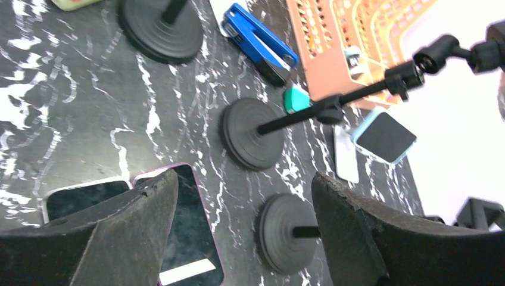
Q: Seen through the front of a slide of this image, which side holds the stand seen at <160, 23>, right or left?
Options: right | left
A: left
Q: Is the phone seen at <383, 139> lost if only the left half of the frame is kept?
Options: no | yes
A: yes
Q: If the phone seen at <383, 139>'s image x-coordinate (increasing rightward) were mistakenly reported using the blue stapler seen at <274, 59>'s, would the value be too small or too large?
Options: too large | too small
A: too small
